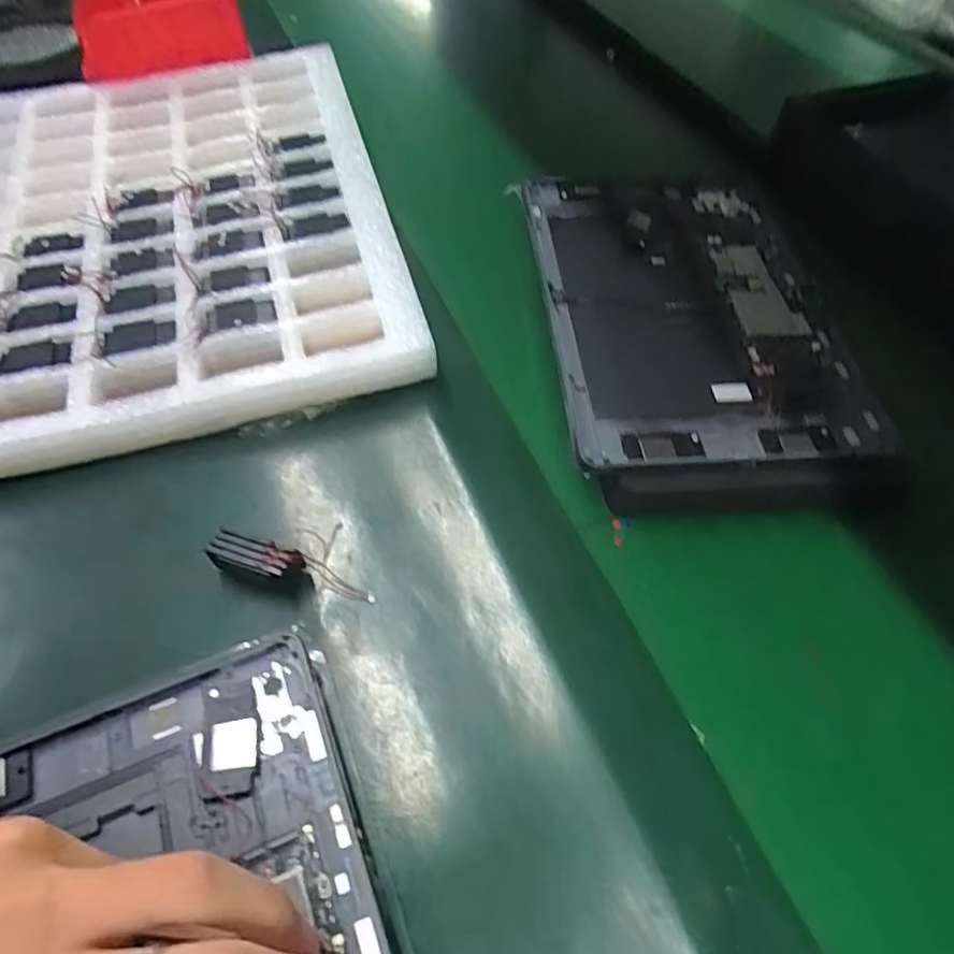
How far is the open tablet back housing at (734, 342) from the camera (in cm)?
37.1
